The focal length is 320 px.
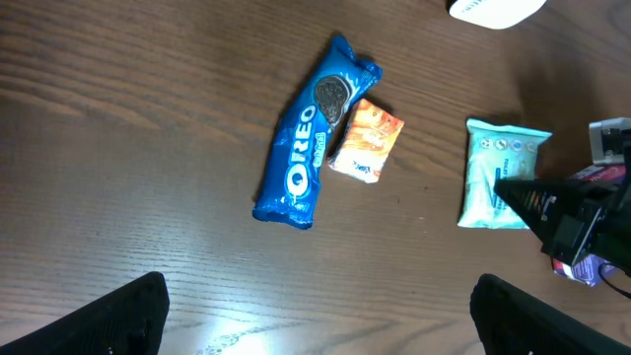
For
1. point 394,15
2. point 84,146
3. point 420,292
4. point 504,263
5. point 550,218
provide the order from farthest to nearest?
point 504,263 > point 420,292 > point 394,15 > point 550,218 > point 84,146

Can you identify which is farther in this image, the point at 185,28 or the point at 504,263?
the point at 504,263

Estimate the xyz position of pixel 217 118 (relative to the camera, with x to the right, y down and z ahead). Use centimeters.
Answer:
(-9.7, -5.7, 30.6)

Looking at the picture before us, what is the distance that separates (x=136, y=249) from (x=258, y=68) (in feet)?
0.679

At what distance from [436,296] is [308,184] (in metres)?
0.228

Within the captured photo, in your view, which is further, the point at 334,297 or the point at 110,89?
the point at 334,297

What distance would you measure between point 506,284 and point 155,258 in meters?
0.302

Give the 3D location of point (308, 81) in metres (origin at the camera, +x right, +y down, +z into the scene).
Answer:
(-0.011, -0.099, 0.328)

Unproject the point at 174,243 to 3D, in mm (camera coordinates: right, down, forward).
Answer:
(-138, 62, 304)

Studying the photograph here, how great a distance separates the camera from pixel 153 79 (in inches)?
11.34

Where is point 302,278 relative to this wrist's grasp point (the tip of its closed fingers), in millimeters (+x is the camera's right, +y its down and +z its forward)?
(-17, 74, 249)

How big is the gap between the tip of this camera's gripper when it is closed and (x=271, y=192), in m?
0.215

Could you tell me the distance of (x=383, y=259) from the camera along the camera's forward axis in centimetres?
37.0

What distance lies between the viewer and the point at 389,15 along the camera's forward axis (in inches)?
13.63

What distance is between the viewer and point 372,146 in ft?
1.042

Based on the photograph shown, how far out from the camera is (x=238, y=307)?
1.074 ft

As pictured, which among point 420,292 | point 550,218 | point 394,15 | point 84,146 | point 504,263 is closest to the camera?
point 84,146

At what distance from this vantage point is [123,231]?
291 mm

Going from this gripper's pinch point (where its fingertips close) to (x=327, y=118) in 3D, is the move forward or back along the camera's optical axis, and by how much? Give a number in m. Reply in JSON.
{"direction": "forward", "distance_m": 0.202}

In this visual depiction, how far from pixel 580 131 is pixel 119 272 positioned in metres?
0.586

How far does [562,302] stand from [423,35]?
42.4cm

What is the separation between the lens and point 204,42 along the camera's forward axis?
29.7cm

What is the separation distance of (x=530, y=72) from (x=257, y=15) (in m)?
0.346

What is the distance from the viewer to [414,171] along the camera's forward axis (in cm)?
37.1

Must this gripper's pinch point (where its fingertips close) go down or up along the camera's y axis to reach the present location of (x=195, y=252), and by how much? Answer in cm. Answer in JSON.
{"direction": "down", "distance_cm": 3.9}

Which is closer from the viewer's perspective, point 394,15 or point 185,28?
point 185,28

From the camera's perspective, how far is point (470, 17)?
362mm
